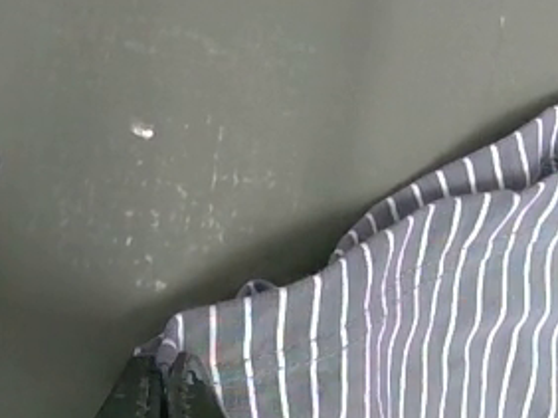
- the spot at pixel (129, 238) depth (from camera): 137mm.
- range delta the spot at pixel (505, 409) minus the spot at pixel (127, 119): 62mm.
- camera range to the spot at pixel (545, 214): 183mm.
- the spot at pixel (121, 24) depth (from camera): 127mm.
- depth to the spot at pixel (175, 315): 144mm.
